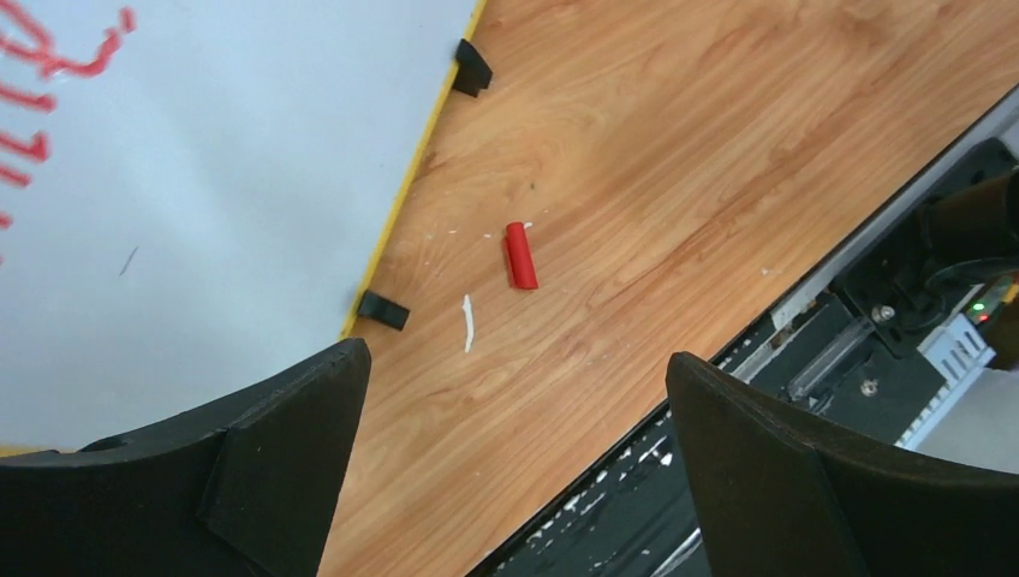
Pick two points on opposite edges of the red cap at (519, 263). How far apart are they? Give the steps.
True span ≈ 4.2 cm
Endpoints: (510, 223), (525, 290)
Span in pixels = sqrt((525 - 510)^2 + (290 - 223)^2) = 69 px
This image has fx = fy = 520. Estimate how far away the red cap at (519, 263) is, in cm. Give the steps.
Distance = focal length * true span / span in pixels = 520 * 4.2 / 69 = 31.7 cm
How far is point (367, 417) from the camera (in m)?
0.288
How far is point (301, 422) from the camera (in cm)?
10.6
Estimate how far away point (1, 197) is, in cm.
14.8
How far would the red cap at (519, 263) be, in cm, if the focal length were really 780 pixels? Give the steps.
Distance = focal length * true span / span in pixels = 780 * 4.2 / 69 = 47.5 cm
